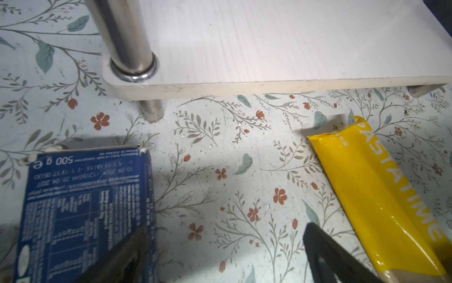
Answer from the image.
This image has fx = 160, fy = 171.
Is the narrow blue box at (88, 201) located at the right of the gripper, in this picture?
no
